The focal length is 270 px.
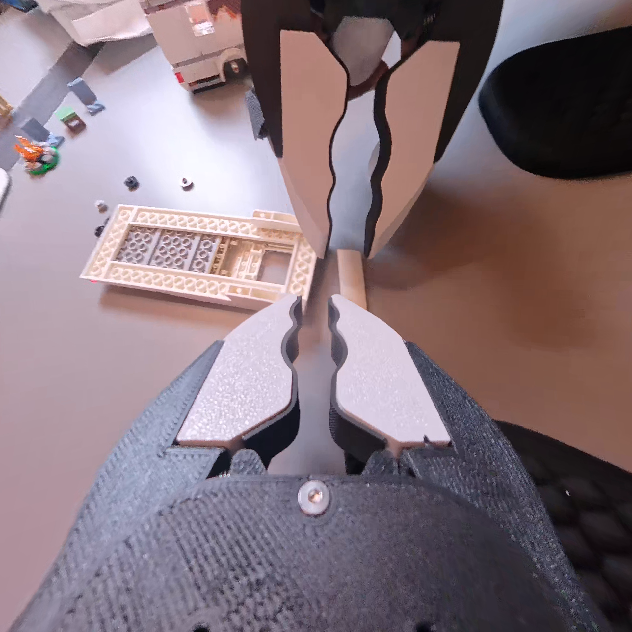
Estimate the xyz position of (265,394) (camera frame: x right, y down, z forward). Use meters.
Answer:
(-0.014, 0.022, 0.075)

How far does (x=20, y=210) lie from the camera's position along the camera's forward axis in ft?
0.759

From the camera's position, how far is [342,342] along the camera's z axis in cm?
9.7

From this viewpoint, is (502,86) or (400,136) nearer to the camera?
(400,136)

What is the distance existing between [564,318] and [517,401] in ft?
0.201

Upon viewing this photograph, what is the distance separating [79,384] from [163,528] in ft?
0.599

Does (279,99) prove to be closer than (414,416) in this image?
No

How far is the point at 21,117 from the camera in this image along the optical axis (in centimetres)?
27.5

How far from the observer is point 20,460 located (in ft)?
0.529

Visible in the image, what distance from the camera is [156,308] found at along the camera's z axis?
0.189m

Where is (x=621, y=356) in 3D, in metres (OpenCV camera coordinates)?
(0.175, 0.024, 0.152)

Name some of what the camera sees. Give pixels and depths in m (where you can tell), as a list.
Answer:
- white brick vehicle (201,44): 0.233 m
- black mesh chair (561,112)
- brown table (102,359): 0.179 m
- small cream tile (353,276): 0.182 m

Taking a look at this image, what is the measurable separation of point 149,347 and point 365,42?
0.673 ft

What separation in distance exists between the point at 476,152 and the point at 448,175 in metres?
0.032

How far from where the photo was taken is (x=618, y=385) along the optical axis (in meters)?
0.148

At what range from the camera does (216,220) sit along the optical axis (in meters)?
0.197

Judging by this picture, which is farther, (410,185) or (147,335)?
(147,335)

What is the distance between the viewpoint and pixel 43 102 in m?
0.281
